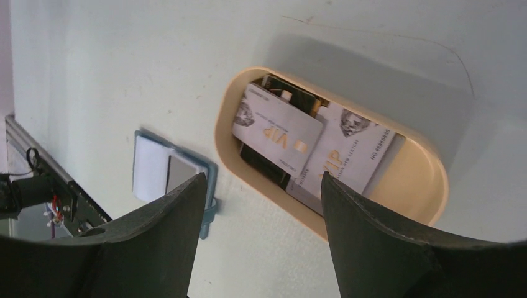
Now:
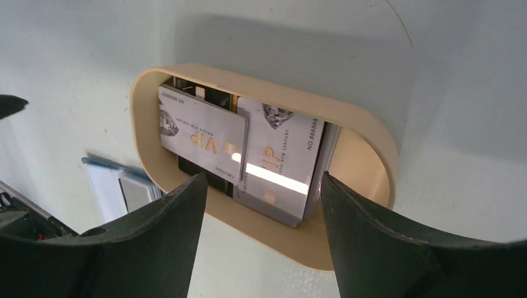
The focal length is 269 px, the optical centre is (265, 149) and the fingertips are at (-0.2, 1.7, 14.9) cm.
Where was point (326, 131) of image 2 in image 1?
[391, 147]
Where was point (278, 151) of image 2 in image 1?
[343, 156]
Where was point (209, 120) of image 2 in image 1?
[288, 119]
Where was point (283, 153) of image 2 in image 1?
[348, 158]
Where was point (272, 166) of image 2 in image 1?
[334, 167]
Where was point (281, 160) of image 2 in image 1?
[344, 164]
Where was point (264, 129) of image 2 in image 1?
[336, 135]
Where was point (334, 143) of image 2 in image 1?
[394, 158]
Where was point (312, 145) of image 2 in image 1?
[375, 156]
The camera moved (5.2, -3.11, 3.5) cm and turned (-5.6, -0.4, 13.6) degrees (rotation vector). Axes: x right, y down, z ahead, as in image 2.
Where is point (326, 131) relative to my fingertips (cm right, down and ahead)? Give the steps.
Match in image 1: (391, 147)
Lens distortion: small
Without the rotation = (391, 147) rotated by (5.6, 0.4, -13.6) degrees = (387, 90)
Disparity in x = 387 - 326 = 61 px
Pixels from centre = 387 - 265 = 122 px
Depth = (focal length * move right - pixels from centre * move ahead) / disparity = (269 * 5.2 - 122 * 3.5) / 61 = (1398.8 - 427) / 61 = 971.8 / 61 = 15.9 cm
Right of the camera = (x - centre x) * depth / focal length = (326 - 265) * 15.9 / 269 = 3.6 cm
Down from the camera = (y - centre y) * depth / focal length = (131 - 149) * 15.9 / 269 = -1.1 cm
Offset = (right, down, depth) - fingertips = (3.6, -1.1, 15.9) - (-0.2, 1.7, 14.9) = (3.8, -2.8, 1.0) cm
Between the fingers? no
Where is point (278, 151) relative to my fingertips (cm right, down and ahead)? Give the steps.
Match in image 1: (343, 156)
Lens distortion: small
Without the rotation = (343, 156) rotated by (5.6, 0.4, -13.6) degrees = (342, 111)
Disparity in x = 342 - 278 = 64 px
Pixels from centre = 342 - 265 = 77 px
Depth = (focal length * move right - pixels from centre * move ahead) / disparity = (269 * 5.2 - 77 * 3.5) / 64 = (1398.8 - 269.5) / 64 = 1129.3 / 64 = 17.6 cm
Right of the camera = (x - centre x) * depth / focal length = (278 - 265) * 17.6 / 269 = 0.9 cm
Down from the camera = (y - centre y) * depth / focal length = (151 - 149) * 17.6 / 269 = 0.1 cm
Offset = (right, down, depth) - fingertips = (0.9, 0.1, 17.6) - (-0.2, 1.7, 14.9) = (1.1, -1.6, 2.7) cm
Between the fingers? no
